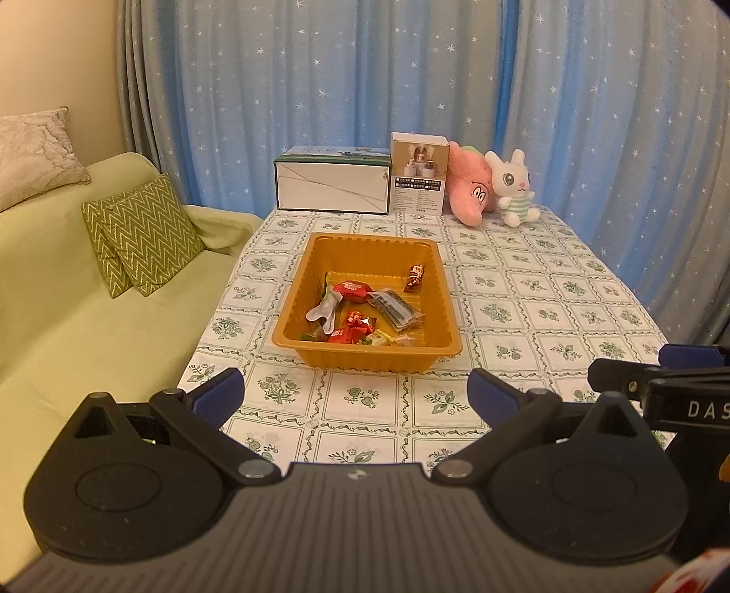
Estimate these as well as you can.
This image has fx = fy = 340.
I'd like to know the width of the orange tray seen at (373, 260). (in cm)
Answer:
around 21.2cm
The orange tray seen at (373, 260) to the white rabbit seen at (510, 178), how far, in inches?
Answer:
around 16.7in
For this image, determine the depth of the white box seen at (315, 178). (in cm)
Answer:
around 76.4cm
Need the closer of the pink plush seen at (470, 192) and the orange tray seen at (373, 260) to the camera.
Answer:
the orange tray
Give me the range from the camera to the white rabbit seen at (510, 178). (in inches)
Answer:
around 28.5in
